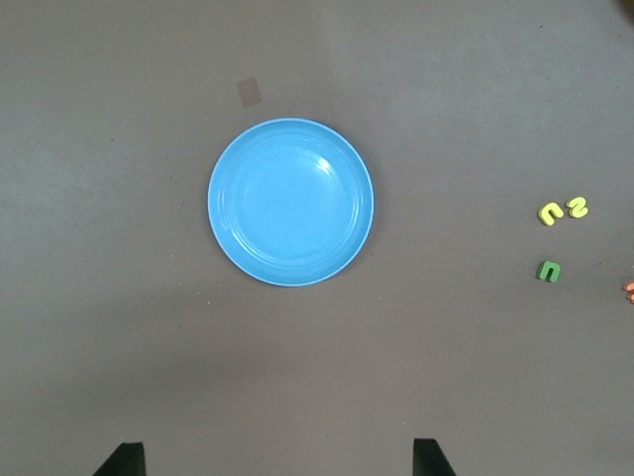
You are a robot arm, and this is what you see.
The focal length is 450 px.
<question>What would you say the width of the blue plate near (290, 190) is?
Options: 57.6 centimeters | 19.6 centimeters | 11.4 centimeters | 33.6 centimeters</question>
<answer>19.6 centimeters</answer>
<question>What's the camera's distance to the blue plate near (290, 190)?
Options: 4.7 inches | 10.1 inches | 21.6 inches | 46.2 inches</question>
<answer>21.6 inches</answer>
